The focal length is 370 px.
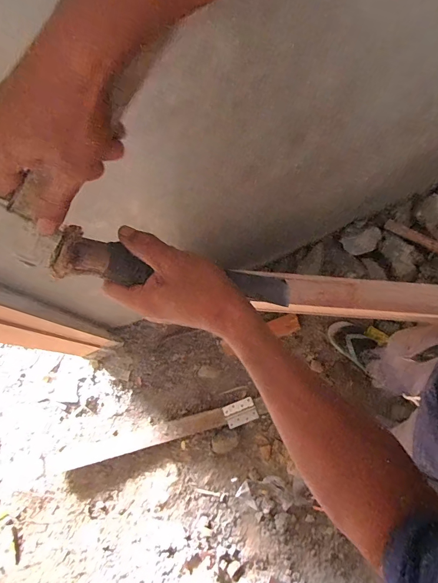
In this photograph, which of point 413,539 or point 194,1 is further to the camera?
point 413,539

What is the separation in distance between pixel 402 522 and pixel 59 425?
123.9 cm

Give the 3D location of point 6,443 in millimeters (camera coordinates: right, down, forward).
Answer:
(-718, 513, 1239)

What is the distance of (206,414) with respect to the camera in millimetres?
1251

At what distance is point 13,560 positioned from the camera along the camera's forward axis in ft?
3.77

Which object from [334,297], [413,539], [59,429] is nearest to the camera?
[413,539]

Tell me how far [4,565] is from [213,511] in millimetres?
669

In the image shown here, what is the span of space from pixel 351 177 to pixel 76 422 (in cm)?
131.7

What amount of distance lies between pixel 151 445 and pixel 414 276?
1.09 m

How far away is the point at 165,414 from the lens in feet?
4.06

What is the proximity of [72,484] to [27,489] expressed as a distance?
14.6cm

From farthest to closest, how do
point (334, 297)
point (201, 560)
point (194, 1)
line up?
point (201, 560)
point (334, 297)
point (194, 1)

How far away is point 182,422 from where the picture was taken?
4.033 feet

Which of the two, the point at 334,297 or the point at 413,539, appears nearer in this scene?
the point at 413,539

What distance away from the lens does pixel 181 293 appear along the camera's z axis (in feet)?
1.07

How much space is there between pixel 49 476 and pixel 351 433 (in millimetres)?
1216

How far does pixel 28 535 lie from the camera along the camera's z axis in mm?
1166

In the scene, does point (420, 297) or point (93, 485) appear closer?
point (420, 297)

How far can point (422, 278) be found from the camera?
1.34 metres

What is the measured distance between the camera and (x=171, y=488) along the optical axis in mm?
1190

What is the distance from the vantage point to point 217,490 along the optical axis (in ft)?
3.91

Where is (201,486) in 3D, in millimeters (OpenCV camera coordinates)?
(-57, 635, 1197)

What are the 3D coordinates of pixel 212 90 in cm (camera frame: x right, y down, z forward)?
(-0.8, -26.8, 48.9)
